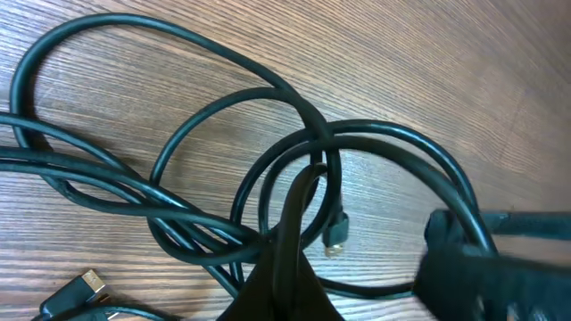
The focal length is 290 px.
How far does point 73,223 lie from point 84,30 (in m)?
0.102

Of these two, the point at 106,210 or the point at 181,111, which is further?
the point at 181,111

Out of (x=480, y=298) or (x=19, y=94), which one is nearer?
(x=480, y=298)

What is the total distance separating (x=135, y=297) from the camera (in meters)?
0.181

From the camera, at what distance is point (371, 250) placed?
27.6cm

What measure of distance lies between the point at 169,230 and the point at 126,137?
0.066 m

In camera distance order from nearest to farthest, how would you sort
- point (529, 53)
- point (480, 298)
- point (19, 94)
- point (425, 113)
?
point (480, 298)
point (19, 94)
point (425, 113)
point (529, 53)

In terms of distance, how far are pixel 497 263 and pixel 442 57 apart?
0.258 m

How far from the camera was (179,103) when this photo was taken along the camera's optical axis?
0.171 metres

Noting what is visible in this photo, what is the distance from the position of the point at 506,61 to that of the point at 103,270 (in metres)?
0.425

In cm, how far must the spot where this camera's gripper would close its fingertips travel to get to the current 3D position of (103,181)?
10.3

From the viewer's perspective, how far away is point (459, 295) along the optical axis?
6.9cm

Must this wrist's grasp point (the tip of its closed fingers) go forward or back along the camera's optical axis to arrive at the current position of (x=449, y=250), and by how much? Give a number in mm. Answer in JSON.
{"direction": "back", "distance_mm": 23}

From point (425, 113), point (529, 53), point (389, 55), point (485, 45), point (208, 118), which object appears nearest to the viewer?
point (208, 118)

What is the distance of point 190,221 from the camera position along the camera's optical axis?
0.411 ft

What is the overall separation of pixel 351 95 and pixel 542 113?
33.5 cm

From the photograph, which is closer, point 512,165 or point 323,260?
point 323,260

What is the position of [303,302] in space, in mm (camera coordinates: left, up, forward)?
(-4, -30, 61)

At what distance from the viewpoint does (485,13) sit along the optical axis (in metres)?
0.289

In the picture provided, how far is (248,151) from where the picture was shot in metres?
0.197

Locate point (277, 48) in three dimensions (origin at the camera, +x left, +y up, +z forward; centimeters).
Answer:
(0.6, 7.5, 19.3)

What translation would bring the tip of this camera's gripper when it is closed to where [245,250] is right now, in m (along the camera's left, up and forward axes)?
(0.016, -0.003, 0.025)

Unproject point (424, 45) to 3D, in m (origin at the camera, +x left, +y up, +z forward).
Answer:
(-0.123, 0.103, 0.257)

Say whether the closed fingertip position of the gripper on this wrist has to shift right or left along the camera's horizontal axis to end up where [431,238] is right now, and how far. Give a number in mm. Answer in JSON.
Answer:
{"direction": "right", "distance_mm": 67}

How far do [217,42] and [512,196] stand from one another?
430 millimetres

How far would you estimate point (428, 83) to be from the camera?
0.881ft

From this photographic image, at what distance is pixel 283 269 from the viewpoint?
68 millimetres
